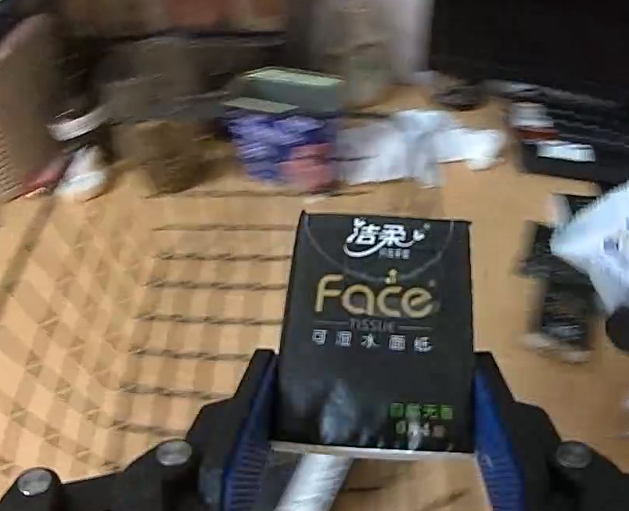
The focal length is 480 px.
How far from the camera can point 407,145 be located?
1.341ft

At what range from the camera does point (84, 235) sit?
0.388 m

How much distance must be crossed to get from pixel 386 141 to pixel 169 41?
20.9cm

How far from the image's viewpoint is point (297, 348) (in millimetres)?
113

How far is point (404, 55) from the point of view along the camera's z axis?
50.4 centimetres

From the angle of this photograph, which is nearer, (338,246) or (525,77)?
(338,246)

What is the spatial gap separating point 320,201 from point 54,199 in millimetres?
261

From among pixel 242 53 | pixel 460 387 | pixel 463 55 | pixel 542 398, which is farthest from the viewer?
pixel 242 53

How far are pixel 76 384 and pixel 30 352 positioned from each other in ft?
0.178

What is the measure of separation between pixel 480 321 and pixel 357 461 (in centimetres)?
13.2

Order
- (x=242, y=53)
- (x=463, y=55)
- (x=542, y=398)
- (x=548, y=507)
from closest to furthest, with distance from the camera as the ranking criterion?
(x=548, y=507) < (x=542, y=398) < (x=463, y=55) < (x=242, y=53)

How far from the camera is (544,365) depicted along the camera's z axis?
0.294 m

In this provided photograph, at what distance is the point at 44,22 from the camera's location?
1.224 feet

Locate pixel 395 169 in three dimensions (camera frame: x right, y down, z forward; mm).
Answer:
(69, -74, 405)

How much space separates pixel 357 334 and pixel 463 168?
0.355m

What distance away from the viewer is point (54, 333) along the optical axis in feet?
1.068

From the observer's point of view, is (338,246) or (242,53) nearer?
(338,246)

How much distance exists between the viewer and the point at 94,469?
0.260 m

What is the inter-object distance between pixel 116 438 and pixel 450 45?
0.371m

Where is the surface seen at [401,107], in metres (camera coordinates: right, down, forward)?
(0.093, -0.160, 0.498)

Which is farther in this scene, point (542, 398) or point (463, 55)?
point (463, 55)

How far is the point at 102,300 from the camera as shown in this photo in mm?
344

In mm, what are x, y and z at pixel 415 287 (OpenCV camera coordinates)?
(25, 8, 117)
